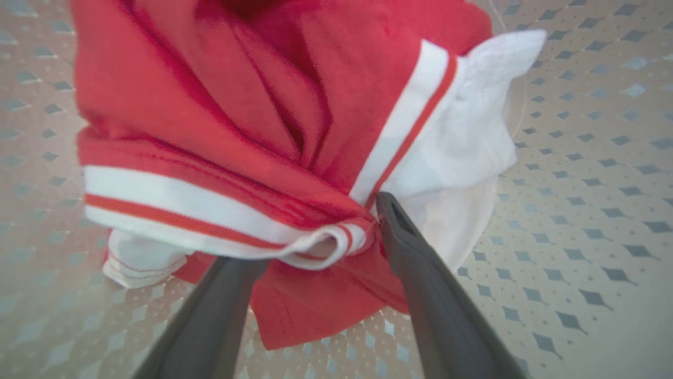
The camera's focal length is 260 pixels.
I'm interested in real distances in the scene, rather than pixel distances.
Please estimate how far the spot at [569, 213] lies from the spot at [80, 351].
=> 20.9 cm
Is the camera more than 4 cm away from the spot at [563, 284]?
=> yes
I'm trying to tell which is farther from the camera, the spot at [86, 352] or the spot at [611, 88].
=> the spot at [611, 88]
What's the distance between the spot at [563, 284] and the spot at [136, 290]?
=> 19.0 cm
Need depth of the spot at [136, 290] from the camera.
=> 12.7 cm
Out of the spot at [495, 233] and the spot at [80, 351], which one is the farther away?
=> the spot at [495, 233]
Please compute the straight-line distance between the spot at [611, 88] and the spot at [495, 233].
=> 8.9 cm
How much distance separates the camera from the spot at [569, 213]?
=> 10.8 cm
